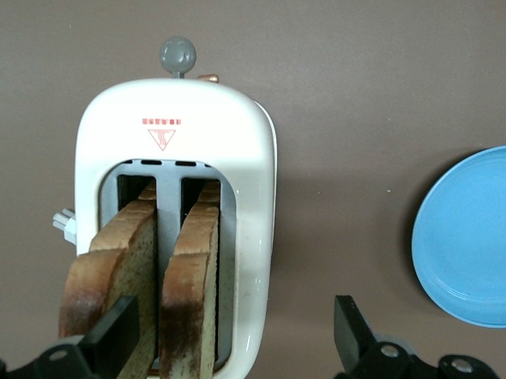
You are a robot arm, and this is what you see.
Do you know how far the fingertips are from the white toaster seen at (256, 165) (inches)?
3.3
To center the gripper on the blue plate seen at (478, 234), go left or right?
right
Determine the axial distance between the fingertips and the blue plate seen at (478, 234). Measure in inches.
7.8
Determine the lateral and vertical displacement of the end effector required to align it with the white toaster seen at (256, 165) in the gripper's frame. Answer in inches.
right 0.3; up 2.6
